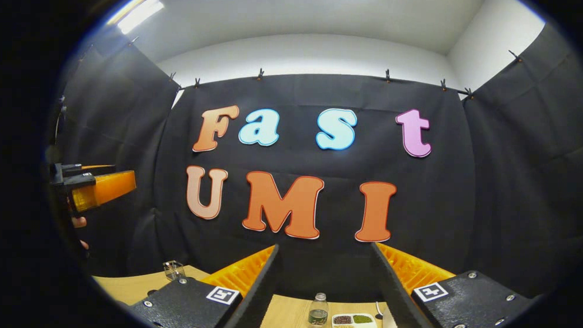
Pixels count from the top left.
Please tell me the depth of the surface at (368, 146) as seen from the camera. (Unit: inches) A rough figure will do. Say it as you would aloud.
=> Twenty-eight inches.
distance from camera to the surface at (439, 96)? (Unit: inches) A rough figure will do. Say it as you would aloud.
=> Twenty-nine inches.
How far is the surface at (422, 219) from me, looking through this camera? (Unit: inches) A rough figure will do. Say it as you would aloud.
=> Twenty-three inches.
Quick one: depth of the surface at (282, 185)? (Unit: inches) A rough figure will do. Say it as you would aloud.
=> Twenty-eight inches.
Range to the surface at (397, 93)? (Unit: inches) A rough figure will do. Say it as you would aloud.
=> Thirty-one inches.
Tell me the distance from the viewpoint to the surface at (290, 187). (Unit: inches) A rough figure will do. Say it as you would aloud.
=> Twenty-eight inches.
